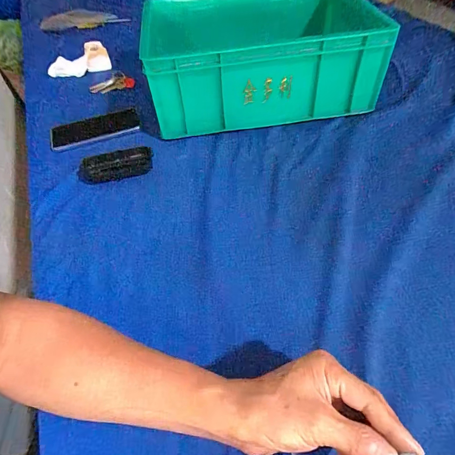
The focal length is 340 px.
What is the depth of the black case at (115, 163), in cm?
56.5
